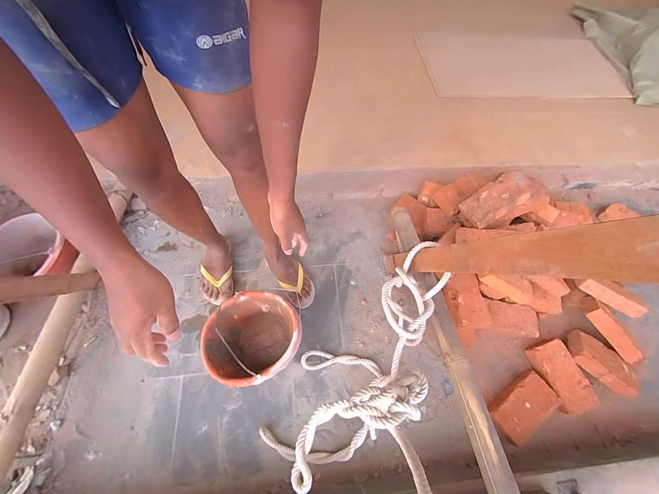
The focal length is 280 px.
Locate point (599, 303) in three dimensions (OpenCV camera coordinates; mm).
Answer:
(849, 177, 875)

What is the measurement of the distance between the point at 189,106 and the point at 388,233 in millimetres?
780

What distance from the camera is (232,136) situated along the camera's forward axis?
1.804 ft

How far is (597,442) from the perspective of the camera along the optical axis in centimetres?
77.7

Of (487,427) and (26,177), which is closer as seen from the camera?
(26,177)

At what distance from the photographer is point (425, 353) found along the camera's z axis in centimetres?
90.5

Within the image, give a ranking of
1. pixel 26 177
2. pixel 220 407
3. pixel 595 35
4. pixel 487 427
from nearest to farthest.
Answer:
pixel 26 177 → pixel 487 427 → pixel 220 407 → pixel 595 35

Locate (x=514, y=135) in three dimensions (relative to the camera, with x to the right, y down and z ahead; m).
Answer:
(0.862, -0.520, 1.299)

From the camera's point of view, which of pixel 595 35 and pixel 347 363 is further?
pixel 595 35

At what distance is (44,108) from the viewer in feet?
0.963

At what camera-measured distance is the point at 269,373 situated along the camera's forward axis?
674 millimetres

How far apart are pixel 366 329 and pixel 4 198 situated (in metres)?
1.426

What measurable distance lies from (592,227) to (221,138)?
0.584 m

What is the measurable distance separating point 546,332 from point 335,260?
76.8cm

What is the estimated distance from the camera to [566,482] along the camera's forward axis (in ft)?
2.135

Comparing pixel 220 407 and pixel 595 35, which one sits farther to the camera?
pixel 595 35

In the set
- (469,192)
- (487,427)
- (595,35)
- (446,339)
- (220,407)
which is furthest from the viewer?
(595,35)

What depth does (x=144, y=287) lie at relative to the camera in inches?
13.27

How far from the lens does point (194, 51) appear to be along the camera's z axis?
43.9 cm

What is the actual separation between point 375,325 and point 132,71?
869mm

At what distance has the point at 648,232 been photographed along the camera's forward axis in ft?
0.744

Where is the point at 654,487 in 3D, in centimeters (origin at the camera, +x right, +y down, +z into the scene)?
(75.9, 56.4, 65.1)

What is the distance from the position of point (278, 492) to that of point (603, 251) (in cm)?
85.1
